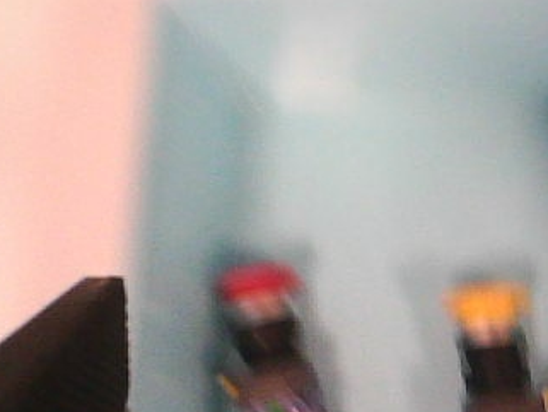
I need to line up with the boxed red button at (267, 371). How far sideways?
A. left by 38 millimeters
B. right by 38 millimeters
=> A
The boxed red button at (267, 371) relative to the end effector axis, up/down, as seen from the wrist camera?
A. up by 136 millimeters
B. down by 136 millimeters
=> B
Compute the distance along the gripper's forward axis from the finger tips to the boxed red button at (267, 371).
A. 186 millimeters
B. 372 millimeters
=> A
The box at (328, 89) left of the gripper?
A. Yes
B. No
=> A
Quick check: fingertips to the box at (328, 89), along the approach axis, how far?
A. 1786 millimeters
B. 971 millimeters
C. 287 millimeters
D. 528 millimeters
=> C
